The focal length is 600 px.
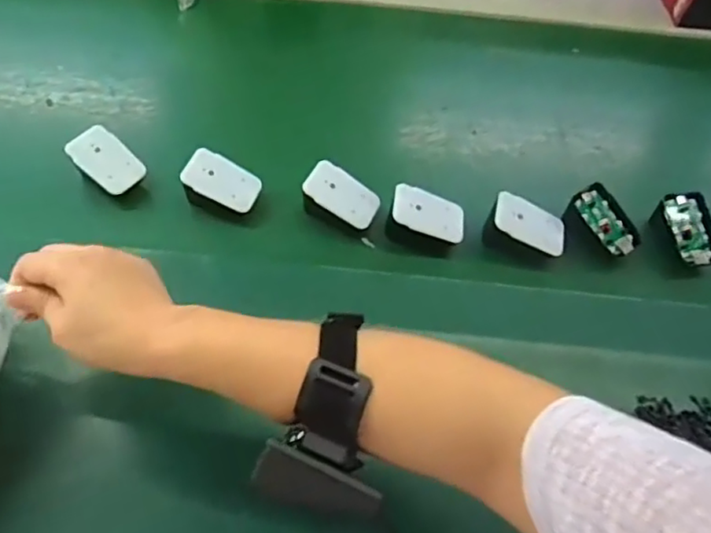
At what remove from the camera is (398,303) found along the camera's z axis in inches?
22.26

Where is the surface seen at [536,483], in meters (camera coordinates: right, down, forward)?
(0.081, 0.096, 0.294)

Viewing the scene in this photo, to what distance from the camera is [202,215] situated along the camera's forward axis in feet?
1.809

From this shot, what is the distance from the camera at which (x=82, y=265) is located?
1.159 feet

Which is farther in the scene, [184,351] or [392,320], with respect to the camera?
[392,320]

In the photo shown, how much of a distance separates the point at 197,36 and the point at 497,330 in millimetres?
495

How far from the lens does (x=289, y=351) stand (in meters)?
0.336

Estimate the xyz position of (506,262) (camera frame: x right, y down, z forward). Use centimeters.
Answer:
(13.9, -0.7, 57.3)

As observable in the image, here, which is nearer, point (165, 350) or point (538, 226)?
point (165, 350)

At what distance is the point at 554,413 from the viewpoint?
0.994ft

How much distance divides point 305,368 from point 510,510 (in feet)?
0.401

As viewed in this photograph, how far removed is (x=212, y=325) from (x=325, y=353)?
65mm

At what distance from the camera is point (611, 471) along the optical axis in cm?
27.0

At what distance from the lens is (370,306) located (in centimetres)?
56.7

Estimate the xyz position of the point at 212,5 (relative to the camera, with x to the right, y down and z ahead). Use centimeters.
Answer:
(-18.4, -33.4, 72.6)

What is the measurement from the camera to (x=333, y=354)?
33.8 centimetres

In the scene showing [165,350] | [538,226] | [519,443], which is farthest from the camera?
[538,226]

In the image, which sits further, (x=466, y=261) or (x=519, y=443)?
(x=466, y=261)

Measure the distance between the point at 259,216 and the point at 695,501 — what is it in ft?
1.323

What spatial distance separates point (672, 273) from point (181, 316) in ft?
1.472

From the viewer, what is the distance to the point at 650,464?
26.6 cm

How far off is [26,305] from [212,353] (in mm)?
136

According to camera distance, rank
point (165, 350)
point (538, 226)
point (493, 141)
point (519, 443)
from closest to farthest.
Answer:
point (519, 443), point (165, 350), point (538, 226), point (493, 141)
